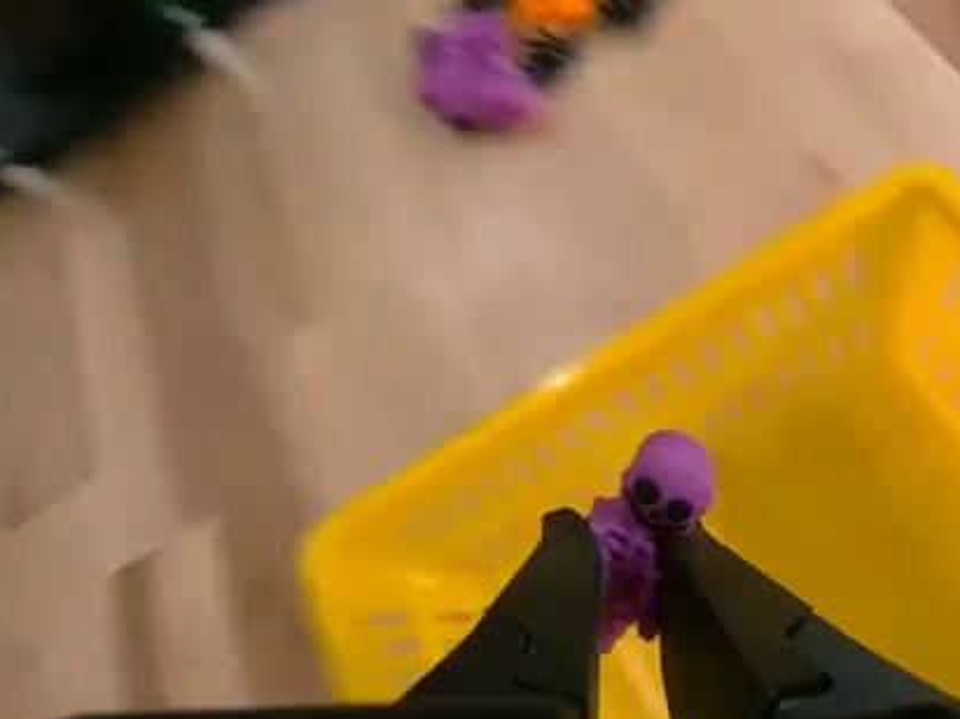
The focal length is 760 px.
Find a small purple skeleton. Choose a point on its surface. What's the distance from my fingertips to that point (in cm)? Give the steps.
Where the fingertips would meet: pixel (643, 546), depth: about 10.9 cm
Small purple skeleton: pixel (475, 85), depth: about 25.9 cm
Ahead = object depth - fingertip depth = 25.9 - 10.9 = 15.0 cm
Right of the fingertips: about -4.3 cm
Down from the fingertips: about -13.4 cm
Distance = sqrt(ahead^2 + right^2 + down^2) = sqrt(15.0^2 + (-4.3)^2 + (-13.4)^2) = 20.6 cm
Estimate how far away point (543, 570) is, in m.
0.084
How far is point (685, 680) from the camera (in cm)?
8.3
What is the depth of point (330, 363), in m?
0.251
